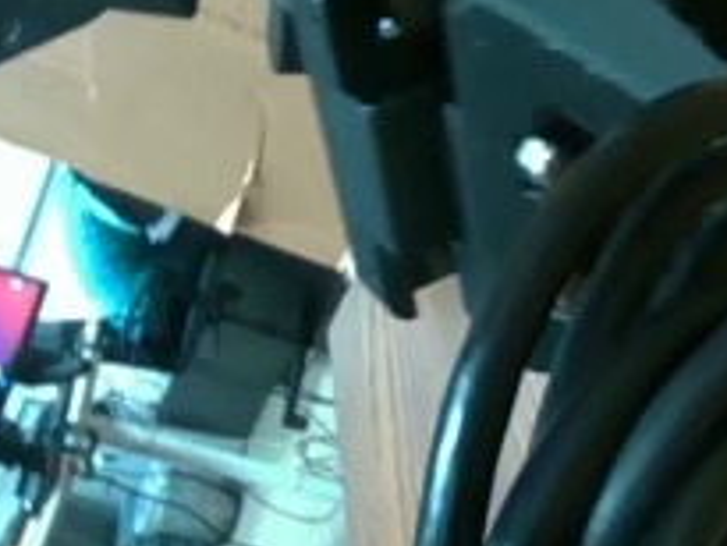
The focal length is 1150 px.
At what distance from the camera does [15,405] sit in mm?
2926

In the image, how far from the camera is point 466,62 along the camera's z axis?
0.499 feet

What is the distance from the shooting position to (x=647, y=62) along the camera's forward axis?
0.448ft

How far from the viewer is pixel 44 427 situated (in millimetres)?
2850

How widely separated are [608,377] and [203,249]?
3.919 metres

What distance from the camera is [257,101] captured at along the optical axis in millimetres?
855

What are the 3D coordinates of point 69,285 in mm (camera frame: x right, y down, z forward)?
(-918, 45, 3828)

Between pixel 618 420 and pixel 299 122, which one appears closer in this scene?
pixel 618 420

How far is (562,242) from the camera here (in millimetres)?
78

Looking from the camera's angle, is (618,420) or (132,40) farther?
(132,40)

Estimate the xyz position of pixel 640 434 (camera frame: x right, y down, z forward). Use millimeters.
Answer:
(17, 10, 67)

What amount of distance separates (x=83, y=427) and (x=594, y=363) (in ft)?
9.668

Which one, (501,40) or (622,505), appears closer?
(622,505)

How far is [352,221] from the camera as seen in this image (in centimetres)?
18.8

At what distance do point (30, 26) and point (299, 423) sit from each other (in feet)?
11.742

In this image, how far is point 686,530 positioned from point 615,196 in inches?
0.99

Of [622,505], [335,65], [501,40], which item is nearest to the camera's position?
[622,505]

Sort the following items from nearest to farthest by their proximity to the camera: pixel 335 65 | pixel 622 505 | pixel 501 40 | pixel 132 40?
pixel 622 505, pixel 501 40, pixel 335 65, pixel 132 40

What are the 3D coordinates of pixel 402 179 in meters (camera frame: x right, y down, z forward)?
(0.006, -0.014, 0.175)

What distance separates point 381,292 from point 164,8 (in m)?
0.078

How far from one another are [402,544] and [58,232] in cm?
337.1

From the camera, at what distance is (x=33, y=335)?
3115 millimetres

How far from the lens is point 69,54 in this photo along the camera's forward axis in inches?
32.21
